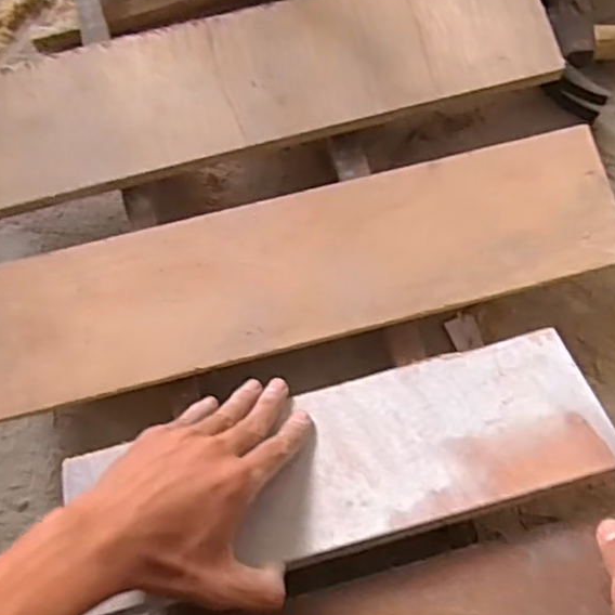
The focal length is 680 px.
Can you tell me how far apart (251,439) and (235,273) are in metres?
0.128

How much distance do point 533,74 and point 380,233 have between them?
0.184 m

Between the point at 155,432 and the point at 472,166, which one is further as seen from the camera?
the point at 472,166

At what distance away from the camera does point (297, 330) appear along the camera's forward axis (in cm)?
49.6

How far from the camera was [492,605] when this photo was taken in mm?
414

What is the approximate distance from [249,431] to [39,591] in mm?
159

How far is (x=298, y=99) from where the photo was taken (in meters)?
0.536

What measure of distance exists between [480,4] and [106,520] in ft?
1.555

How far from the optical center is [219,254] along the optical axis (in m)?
0.501

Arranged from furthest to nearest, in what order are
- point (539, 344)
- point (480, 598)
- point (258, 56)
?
point (258, 56)
point (539, 344)
point (480, 598)

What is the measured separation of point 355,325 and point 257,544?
0.168m

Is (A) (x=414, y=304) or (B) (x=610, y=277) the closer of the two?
(A) (x=414, y=304)

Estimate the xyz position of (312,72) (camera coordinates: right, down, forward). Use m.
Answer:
(0.004, -0.184, 0.540)

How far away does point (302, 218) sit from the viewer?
19.83 inches

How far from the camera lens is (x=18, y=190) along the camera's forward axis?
1.683 feet

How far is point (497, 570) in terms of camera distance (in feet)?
1.399

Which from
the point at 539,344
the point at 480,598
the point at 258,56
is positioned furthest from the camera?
the point at 258,56

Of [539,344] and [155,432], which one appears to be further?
[539,344]

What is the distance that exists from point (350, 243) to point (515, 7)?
24.2 centimetres

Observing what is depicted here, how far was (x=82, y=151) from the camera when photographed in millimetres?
519

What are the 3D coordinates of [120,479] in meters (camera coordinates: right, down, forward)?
(-0.105, 0.097, 0.382)

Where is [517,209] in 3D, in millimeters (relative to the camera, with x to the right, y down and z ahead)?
(158, -74, 520)

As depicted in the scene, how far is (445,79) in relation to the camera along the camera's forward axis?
54.2 cm
